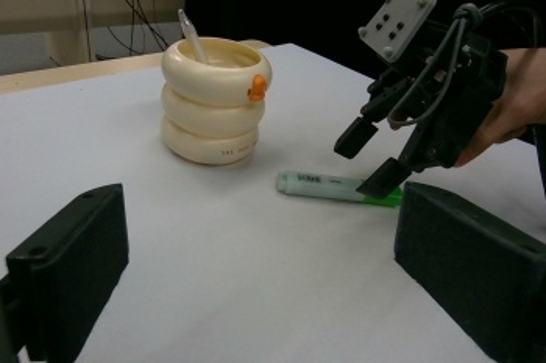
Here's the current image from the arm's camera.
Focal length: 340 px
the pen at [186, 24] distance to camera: 316 mm
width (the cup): 93 mm
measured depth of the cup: 283 mm
